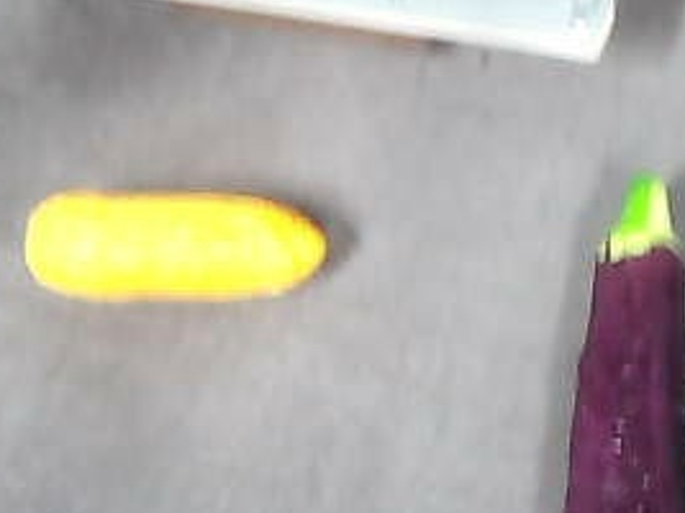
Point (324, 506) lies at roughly 43.9 cm from the camera.
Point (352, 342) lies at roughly 45.4 cm from the camera.
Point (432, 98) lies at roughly 47.5 cm from the camera.
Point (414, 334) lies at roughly 44.6 cm from the camera.
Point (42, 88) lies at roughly 55.8 cm from the camera.
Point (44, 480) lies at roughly 48.8 cm from the camera.
